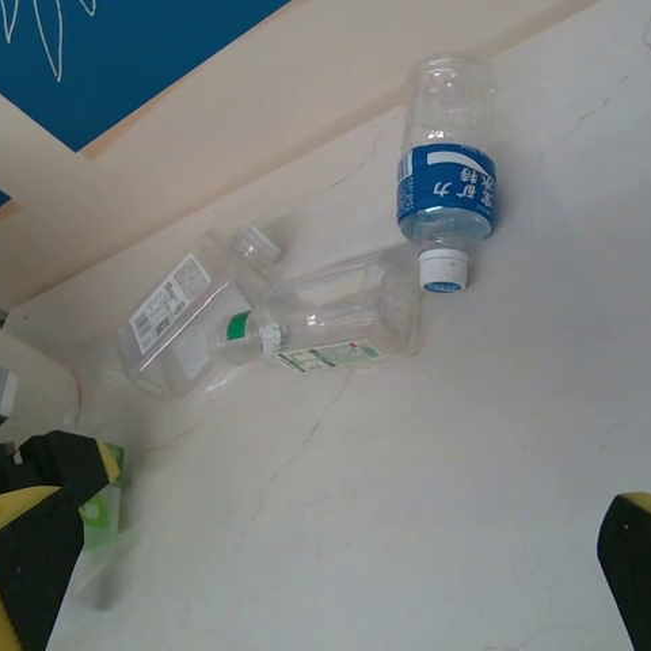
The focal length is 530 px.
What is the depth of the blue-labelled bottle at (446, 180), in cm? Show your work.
Physical size ~ 16.4 cm
Edges: (446, 53), (446, 292)
Size in the image = 292 - 53 = 239 px
Depth = focal length * physical size / size in the image = 530 * 16.4 / 239 = 36.4 cm
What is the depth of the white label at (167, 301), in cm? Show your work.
Physical size ~ 8.3 cm
Edges: (135, 336), (201, 267)
Size in the image = sqrt((201 - 135)**2 + (336 - 267)**2) = 95 px
Depth = focal length * physical size / size in the image = 530 * 8.3 / 95 = 46.3 cm
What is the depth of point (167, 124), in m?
0.53
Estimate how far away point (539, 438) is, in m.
0.28
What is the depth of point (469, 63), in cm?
36.2
